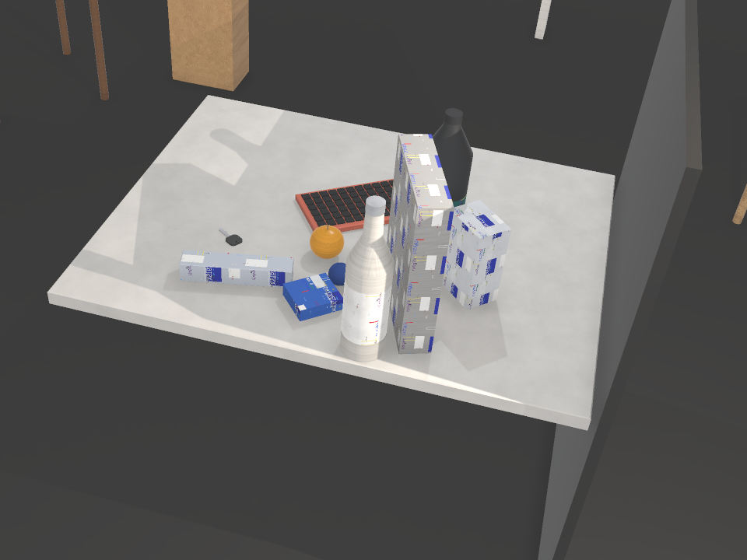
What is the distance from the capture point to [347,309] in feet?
5.008

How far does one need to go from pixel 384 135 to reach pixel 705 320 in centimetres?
115.6

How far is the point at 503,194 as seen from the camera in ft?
6.533

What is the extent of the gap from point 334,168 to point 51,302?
2.157 ft

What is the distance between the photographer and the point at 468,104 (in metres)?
3.536

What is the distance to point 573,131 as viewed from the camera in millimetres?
3441

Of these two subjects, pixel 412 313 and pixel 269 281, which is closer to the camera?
pixel 412 313

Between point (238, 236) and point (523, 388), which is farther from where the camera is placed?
point (238, 236)

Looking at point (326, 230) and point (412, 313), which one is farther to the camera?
point (326, 230)

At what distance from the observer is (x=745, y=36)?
13.726 feet

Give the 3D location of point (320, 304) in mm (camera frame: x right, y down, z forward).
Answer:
(-91, 42, 1644)

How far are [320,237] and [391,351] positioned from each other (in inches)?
10.81

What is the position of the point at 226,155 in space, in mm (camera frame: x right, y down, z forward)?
(-314, -264, 2025)

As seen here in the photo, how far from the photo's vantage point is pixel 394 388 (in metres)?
2.397

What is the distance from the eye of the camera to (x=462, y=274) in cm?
167.8

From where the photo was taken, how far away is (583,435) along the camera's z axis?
1696 mm

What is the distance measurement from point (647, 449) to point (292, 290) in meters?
1.101
